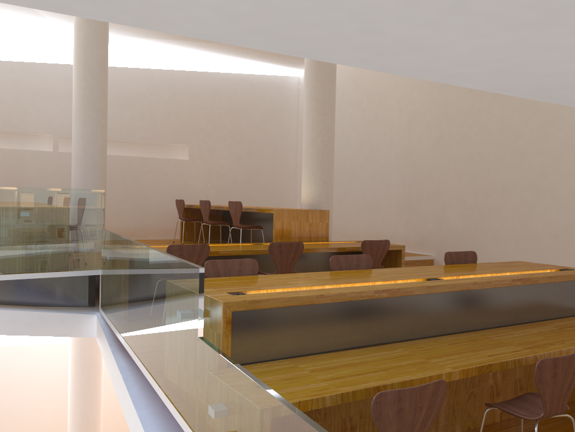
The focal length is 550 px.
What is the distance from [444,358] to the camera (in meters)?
2.85

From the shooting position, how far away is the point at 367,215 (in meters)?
8.91

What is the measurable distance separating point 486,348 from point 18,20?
7963 mm

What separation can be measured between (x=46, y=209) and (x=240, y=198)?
5289 mm

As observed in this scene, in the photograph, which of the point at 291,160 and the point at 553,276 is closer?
the point at 553,276

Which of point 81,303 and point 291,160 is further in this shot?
point 291,160

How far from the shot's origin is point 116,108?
896cm

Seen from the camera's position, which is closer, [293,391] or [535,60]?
[535,60]

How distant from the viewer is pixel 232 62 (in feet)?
33.2

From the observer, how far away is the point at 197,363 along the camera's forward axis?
252 cm

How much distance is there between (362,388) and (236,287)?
3.15ft

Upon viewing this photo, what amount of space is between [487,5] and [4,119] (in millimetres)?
8941

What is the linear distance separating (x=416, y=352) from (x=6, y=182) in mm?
7247

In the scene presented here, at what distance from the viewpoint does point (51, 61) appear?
28.0 feet

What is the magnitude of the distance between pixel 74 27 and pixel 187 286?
5.55 m

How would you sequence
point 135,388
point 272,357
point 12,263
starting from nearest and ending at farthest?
point 272,357 < point 135,388 < point 12,263

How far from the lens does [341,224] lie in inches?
374

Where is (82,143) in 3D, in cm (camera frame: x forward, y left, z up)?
(694, 257, 91)

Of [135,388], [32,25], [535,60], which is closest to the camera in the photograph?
[535,60]

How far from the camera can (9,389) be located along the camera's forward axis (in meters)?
8.31

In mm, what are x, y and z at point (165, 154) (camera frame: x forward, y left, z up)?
(9631, 2127, 1080)

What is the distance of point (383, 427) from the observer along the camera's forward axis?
2.09 metres

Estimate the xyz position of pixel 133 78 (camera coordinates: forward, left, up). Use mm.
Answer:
(9083, 2529, 2258)
